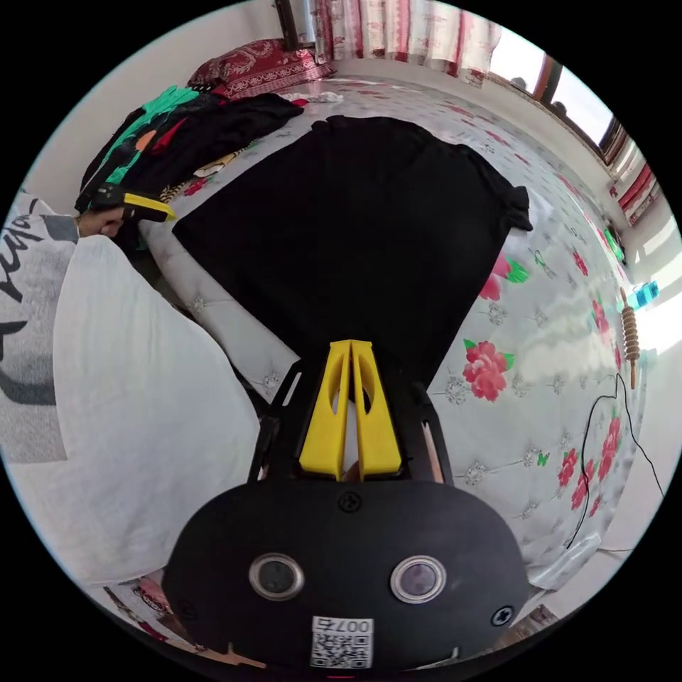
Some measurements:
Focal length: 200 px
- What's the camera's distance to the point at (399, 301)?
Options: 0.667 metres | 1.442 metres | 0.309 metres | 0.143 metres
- 0.309 metres
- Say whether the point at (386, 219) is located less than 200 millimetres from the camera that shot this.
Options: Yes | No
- No
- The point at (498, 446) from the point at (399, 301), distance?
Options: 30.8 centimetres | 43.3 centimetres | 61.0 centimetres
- 30.8 centimetres
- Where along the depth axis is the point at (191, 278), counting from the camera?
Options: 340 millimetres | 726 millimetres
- 340 millimetres
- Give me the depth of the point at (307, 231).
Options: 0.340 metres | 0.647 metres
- 0.340 metres
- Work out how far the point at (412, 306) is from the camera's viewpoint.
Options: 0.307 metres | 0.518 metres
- 0.307 metres
